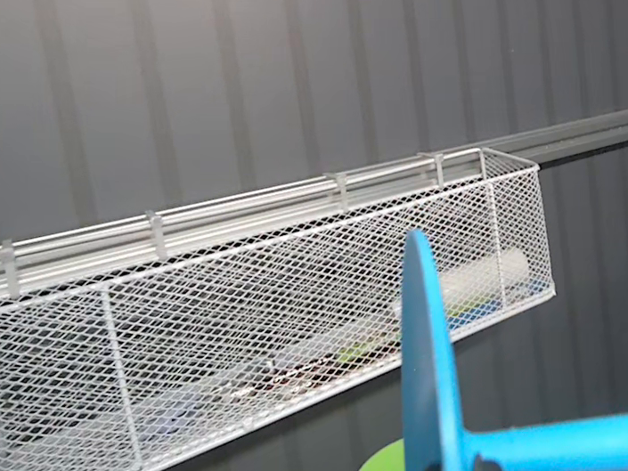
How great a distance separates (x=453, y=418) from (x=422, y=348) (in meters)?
0.031

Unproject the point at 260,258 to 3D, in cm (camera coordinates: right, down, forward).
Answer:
(-3.1, 1.2, 42.8)

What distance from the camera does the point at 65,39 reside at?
453 mm

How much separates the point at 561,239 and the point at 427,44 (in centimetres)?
26.7

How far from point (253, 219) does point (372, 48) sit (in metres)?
0.178

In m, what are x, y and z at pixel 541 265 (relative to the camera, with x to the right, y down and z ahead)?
(0.193, 0.025, 0.486)

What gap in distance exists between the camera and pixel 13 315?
34.8 cm

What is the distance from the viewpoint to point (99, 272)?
45.2 cm

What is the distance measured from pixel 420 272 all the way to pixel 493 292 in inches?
14.73

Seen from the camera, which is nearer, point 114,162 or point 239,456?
point 114,162

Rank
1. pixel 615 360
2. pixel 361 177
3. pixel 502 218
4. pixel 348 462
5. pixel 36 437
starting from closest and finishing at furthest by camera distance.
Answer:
pixel 36 437 → pixel 502 218 → pixel 361 177 → pixel 348 462 → pixel 615 360

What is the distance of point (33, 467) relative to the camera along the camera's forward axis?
371 mm

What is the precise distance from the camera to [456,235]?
467mm

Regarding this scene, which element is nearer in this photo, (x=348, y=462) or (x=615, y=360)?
(x=348, y=462)

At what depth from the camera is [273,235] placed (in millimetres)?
488

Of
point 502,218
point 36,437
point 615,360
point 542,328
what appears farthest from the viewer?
point 615,360

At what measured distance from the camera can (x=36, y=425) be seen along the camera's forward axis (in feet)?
1.219

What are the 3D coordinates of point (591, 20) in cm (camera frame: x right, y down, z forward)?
(32.4, -23.4, 63.0)

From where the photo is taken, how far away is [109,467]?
37.4 centimetres

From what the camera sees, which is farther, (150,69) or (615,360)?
(615,360)

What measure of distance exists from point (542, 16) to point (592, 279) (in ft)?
0.976

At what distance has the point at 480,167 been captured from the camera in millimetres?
564

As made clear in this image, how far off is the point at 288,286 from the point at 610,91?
46.8cm
